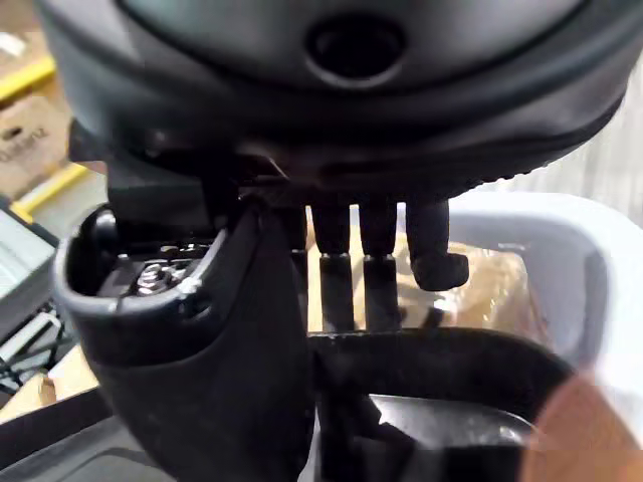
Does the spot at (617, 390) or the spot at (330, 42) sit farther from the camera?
the spot at (617, 390)
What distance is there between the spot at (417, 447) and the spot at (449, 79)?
11.4 cm
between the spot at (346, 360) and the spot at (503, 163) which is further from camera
the spot at (346, 360)
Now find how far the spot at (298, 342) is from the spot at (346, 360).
4.9 cm
